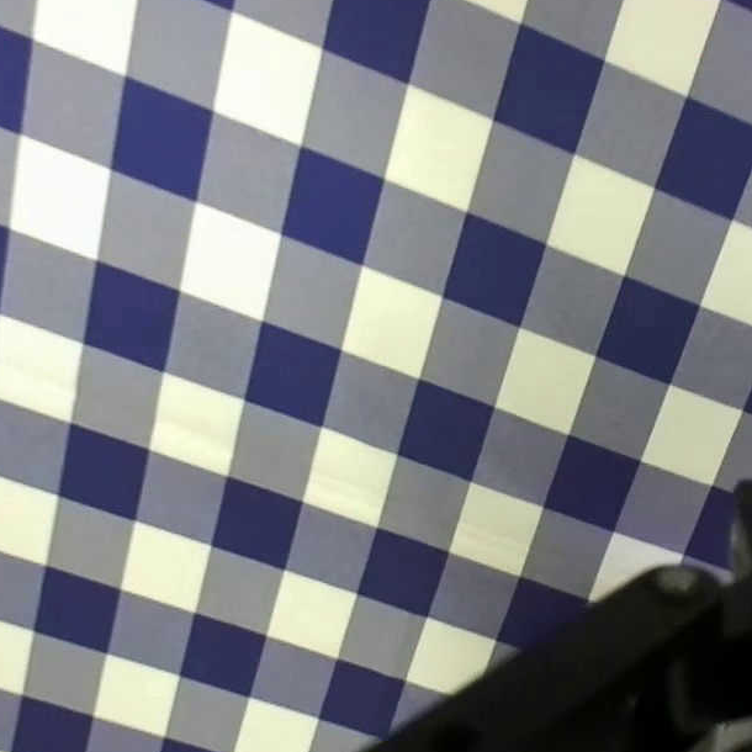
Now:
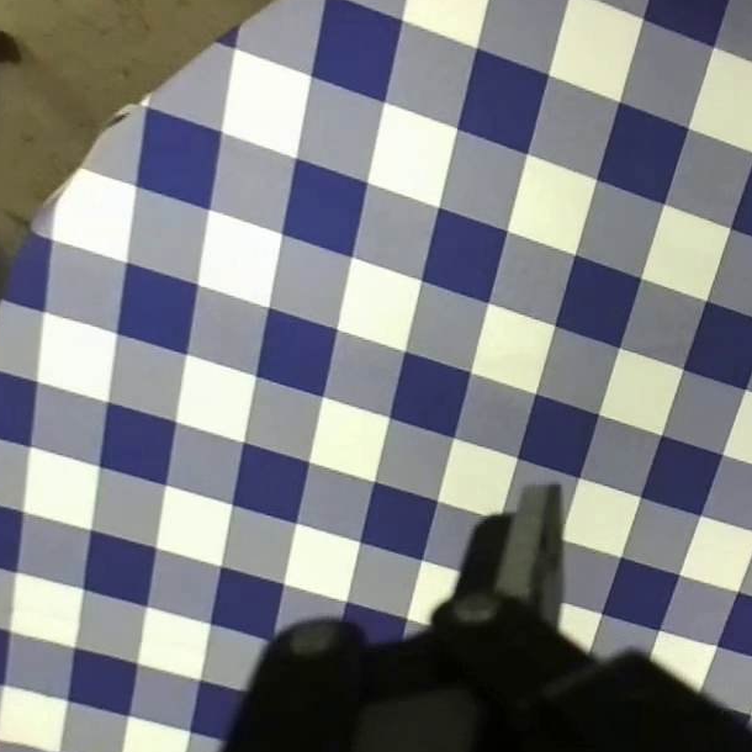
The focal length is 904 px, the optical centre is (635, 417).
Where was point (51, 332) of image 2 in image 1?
out of view
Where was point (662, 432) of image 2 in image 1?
[686, 93]
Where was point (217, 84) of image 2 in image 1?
out of view
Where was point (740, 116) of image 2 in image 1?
out of view
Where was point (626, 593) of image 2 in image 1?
[628, 328]
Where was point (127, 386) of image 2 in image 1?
out of view
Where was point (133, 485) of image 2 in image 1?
out of view
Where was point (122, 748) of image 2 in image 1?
out of view
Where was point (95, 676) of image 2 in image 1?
out of view
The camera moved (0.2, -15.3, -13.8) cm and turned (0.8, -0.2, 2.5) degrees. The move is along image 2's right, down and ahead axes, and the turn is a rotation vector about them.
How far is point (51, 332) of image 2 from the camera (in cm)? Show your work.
Match in image 1: out of view, so can't triangulate
Estimated depth: about 52.7 cm
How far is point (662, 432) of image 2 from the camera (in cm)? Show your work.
Match in image 1: (686, 93)
Lens distortion: small
With the camera's turn undone = (686, 93) rotated by (-0.8, 0.2, -2.5) degrees = (675, 105)
Disparity in y = 105 - 432 = -327 px
Pixels from centre = 105 - 417 = -312 px
Depth = (focal length * move down - pixels from centre * move ahead) / disparity = (904 * (-15.3) - (-312) * (-13.8)) / (-327) = (-13831.2 - 4305.6) / (-327) = -18136.8 / (-327) = 55.5 cm
